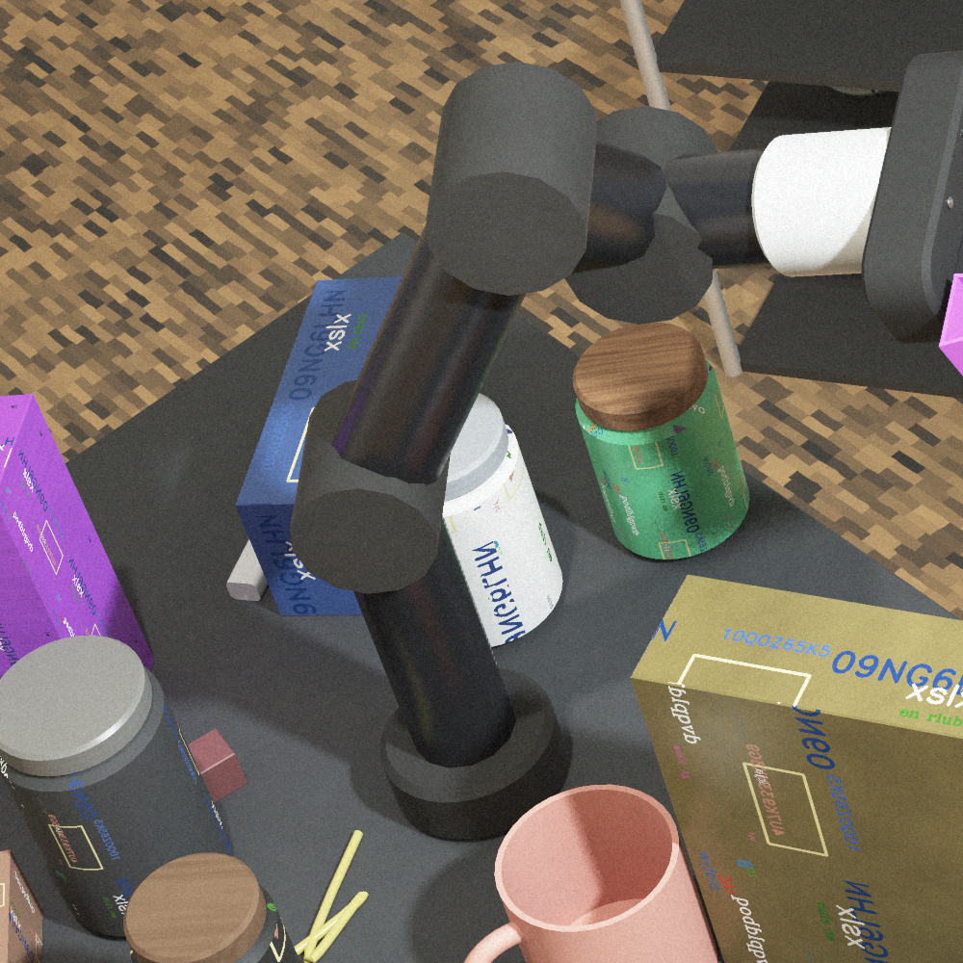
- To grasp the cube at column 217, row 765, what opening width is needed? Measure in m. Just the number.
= 0.02
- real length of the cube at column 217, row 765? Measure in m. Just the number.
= 0.03
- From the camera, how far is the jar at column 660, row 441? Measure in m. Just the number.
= 1.80
